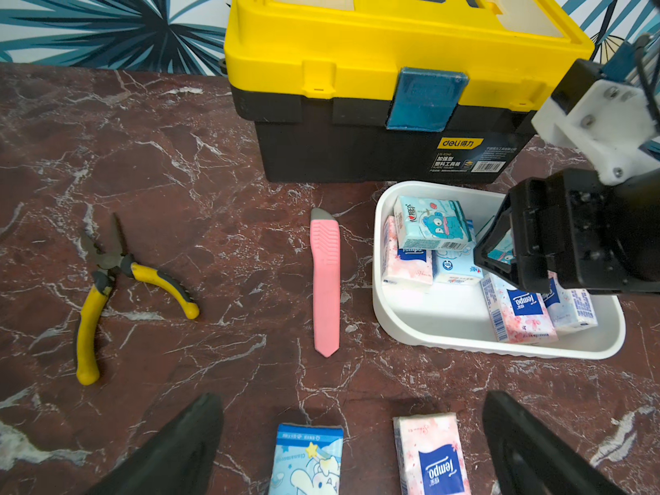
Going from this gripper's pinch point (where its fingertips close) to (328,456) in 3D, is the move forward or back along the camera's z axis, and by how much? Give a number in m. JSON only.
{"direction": "forward", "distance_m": 0.118}

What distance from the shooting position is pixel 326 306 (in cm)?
28.7

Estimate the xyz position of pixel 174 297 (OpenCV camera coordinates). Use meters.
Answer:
(-0.153, 0.046, 0.290)

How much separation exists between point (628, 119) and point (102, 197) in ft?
1.56

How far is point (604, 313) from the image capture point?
0.25 meters

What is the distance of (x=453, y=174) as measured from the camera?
1.215ft

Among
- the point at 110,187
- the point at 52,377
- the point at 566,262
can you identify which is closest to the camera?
the point at 566,262

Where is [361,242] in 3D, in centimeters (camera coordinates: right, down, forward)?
(4.0, -0.6, 33.7)

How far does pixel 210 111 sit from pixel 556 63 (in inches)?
16.78

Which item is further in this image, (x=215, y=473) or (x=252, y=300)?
(x=252, y=300)

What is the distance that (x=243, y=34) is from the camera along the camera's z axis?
0.23 m

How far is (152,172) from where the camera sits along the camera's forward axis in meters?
0.36

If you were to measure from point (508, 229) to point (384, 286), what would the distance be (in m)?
0.14

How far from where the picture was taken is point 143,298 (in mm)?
288

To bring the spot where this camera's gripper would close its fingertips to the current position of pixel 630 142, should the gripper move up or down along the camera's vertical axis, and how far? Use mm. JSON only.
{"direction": "up", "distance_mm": 110}

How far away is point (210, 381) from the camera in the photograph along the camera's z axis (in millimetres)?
257

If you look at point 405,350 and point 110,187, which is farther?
point 110,187

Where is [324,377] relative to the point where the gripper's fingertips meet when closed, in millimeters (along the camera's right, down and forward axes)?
(-12, 65, 169)

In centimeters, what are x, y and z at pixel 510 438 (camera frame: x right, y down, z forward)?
(5.2, 5.1, 7.6)

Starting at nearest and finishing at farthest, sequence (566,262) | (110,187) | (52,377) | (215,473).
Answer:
(566,262)
(215,473)
(52,377)
(110,187)

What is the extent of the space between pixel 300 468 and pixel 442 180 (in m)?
0.35

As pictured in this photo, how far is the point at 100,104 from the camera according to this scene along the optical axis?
40.7 centimetres

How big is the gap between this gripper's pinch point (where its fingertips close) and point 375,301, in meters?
0.16

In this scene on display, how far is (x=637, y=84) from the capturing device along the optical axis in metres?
0.15

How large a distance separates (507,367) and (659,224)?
20.7 cm

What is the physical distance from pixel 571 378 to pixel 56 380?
0.49 metres

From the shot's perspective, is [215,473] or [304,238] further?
[304,238]
